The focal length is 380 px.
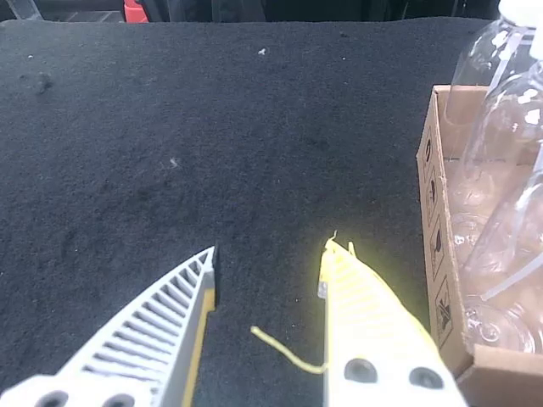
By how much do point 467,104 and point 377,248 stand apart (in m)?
0.089

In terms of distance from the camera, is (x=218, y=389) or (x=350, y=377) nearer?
(x=350, y=377)

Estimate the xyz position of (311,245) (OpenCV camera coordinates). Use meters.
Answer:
(0.029, 0.027, 0.222)

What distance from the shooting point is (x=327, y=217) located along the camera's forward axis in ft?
0.767

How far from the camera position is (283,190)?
0.830 feet

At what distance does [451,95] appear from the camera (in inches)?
8.16

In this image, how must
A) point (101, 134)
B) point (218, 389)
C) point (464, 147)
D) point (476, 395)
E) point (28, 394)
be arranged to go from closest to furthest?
point (28, 394), point (476, 395), point (218, 389), point (464, 147), point (101, 134)

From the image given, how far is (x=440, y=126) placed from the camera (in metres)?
0.224

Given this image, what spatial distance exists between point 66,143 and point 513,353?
32.4 centimetres

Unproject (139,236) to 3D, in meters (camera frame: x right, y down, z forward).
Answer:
(-0.077, 0.024, 0.243)

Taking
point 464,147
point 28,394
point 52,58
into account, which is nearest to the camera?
point 28,394

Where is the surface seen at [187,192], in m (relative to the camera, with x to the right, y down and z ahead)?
(-0.051, -0.005, 0.264)

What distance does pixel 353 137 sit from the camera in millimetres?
278

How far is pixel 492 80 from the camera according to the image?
17.7cm

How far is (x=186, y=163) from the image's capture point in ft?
0.930

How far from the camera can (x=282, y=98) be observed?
32.0 centimetres

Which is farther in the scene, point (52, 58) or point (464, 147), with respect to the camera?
point (52, 58)

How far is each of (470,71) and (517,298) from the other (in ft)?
0.366

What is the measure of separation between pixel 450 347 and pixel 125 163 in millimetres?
243

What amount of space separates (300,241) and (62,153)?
210 millimetres

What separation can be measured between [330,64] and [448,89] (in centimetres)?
15.4

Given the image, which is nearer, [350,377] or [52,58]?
[350,377]

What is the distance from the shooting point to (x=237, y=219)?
24.2 centimetres
